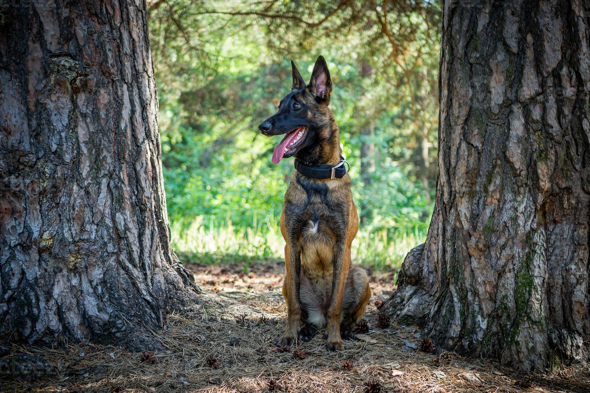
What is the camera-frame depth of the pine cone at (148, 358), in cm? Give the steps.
Edge pixels: (140, 359), (157, 359)
True size across the line of sight: about 11.9 cm
Apparent size = 157 - 140 = 17 px
Focal length: about 420 px
Depth = focal length * true size / apparent size = 420 * 11.9 / 17 = 294.0 cm
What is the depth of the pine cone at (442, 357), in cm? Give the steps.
Edge pixels: (431, 360), (453, 356)
True size across the line of sight: about 16.3 cm
Apparent size = sqrt((453 - 431)^2 + (360 - 356)^2) = 22 px
Depth = focal length * true size / apparent size = 420 * 16.3 / 22 = 311.2 cm
